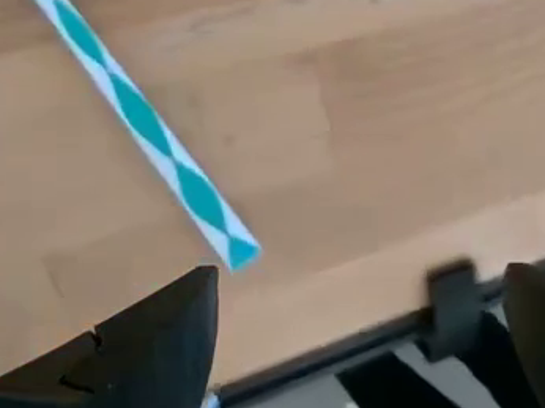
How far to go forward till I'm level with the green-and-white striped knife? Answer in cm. 8.6 cm
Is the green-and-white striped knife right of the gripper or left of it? left
